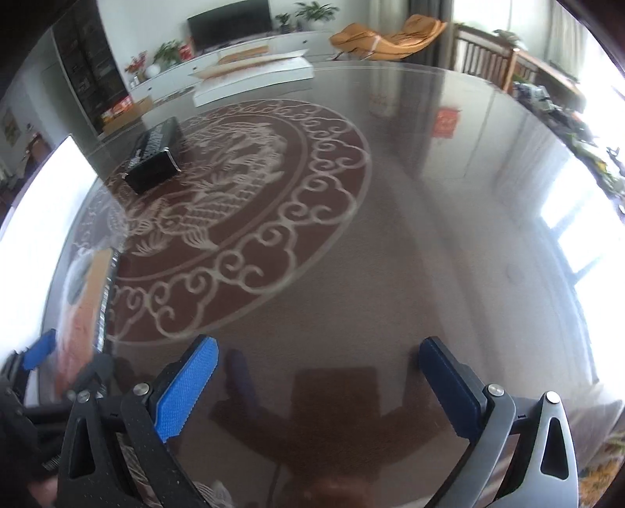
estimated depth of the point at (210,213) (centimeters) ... 17.3
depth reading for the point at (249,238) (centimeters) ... 15.8
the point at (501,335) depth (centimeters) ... 11.3
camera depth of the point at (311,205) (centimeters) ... 16.8
